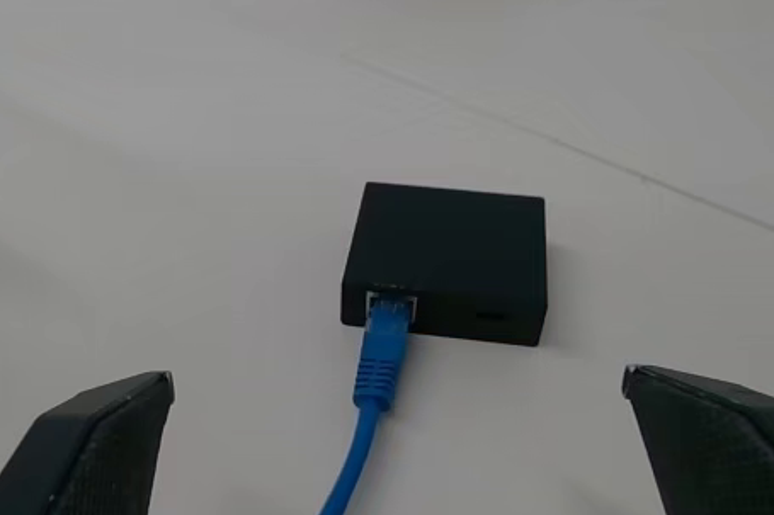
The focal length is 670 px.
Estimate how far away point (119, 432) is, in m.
0.080
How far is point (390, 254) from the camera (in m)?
0.184
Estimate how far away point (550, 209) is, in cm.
22.0
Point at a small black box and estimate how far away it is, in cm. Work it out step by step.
Location: (460, 250)
Edge pixels: (349, 253), (545, 272)
Size in the image = √((545 - 349)² + (272 - 253)²) = 197 px
Real size ≈ 5.3 cm
Distance from the camera = focal length · real size / size in the image = 670 · 5.3 / 197 = 18.0 cm
